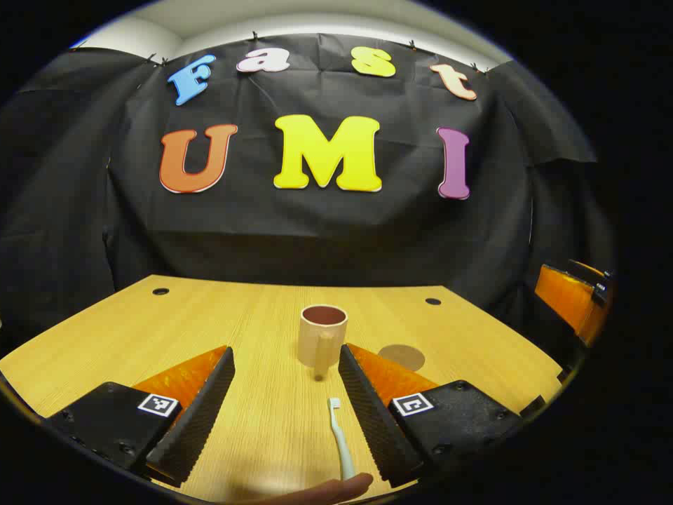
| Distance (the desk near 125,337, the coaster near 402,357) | 0.49 m |
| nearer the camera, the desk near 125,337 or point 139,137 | the desk near 125,337 |
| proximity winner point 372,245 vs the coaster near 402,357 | the coaster near 402,357 |
